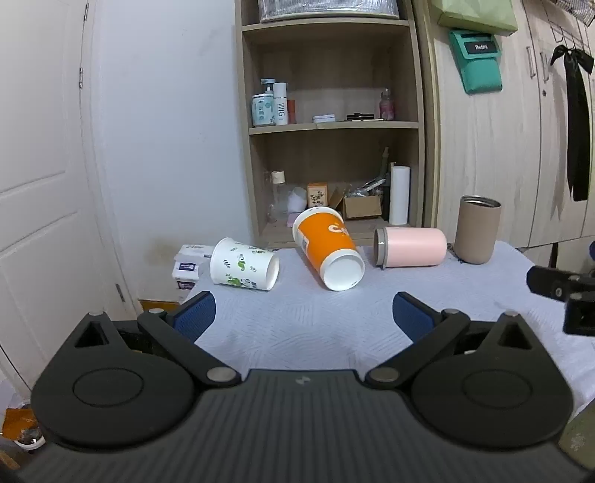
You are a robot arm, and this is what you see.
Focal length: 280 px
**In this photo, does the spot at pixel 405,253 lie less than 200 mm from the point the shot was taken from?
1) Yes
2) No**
2)

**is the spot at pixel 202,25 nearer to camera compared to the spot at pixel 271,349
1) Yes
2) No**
2)

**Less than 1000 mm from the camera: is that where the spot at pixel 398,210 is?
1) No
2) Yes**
2)

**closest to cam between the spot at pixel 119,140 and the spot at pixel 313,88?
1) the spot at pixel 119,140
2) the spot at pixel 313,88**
2)

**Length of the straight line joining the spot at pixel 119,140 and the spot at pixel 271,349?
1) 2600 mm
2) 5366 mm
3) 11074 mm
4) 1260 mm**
4)

